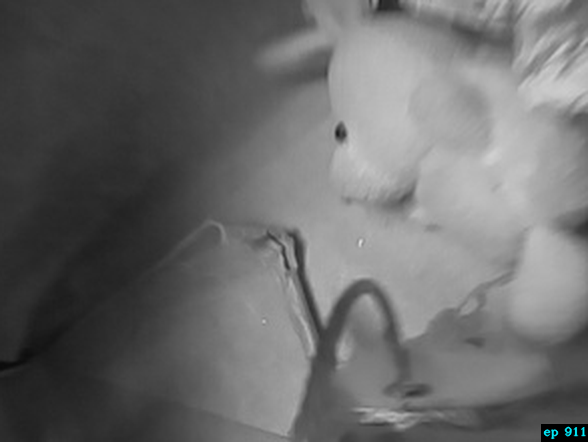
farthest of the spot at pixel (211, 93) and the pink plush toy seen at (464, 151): The spot at pixel (211, 93).
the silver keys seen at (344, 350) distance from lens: 17.3 centimetres.
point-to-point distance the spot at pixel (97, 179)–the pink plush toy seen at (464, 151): 10.2 centimetres.
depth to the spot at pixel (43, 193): 17.0 centimetres.
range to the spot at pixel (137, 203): 19.2 centimetres.
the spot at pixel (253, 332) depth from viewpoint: 18.2 centimetres.
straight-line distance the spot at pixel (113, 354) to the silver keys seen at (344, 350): 7.3 centimetres.
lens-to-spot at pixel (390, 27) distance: 14.3 centimetres.
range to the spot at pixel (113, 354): 19.8 centimetres.
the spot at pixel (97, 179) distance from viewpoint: 18.3 centimetres.
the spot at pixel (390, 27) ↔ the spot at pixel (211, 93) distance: 5.7 centimetres.
